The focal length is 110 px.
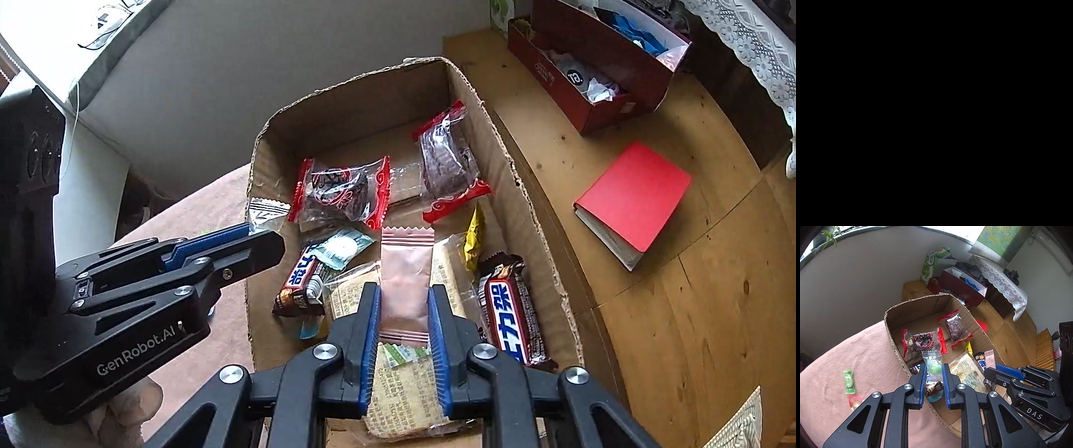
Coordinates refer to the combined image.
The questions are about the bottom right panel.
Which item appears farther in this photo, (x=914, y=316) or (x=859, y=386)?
(x=914, y=316)

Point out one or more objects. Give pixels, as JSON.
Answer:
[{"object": "clear shiny plastic candy wrapper", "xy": [934, 363]}]

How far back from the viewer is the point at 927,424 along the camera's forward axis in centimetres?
15.4

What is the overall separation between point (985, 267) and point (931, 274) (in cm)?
55.6

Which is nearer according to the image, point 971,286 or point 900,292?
point 971,286

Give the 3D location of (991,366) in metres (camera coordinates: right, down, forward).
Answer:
(0.085, 0.040, 0.137)

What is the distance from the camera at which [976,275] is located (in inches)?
28.31

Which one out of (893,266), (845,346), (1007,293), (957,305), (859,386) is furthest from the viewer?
(1007,293)

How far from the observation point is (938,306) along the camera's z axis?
25.2cm

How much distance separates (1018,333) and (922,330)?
1.160m

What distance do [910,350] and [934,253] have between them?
2.076 ft

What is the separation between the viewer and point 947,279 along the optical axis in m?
0.577

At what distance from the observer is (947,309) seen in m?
0.269

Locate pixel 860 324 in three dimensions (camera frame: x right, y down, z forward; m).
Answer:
(-0.594, -0.119, 0.678)

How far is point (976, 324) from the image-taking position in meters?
0.219

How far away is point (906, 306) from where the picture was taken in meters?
0.191

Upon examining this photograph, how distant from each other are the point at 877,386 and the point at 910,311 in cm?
16.4

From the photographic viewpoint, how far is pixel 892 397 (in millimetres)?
68
